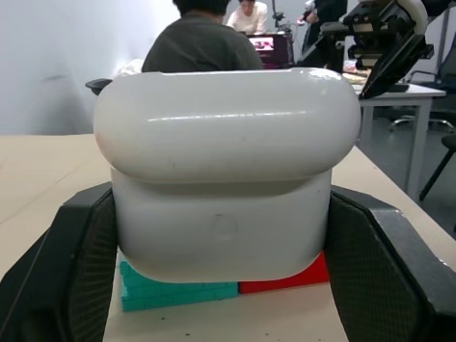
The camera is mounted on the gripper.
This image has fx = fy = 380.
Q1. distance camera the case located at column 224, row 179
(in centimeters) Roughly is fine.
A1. 8 cm

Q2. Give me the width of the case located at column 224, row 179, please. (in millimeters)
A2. 49 mm

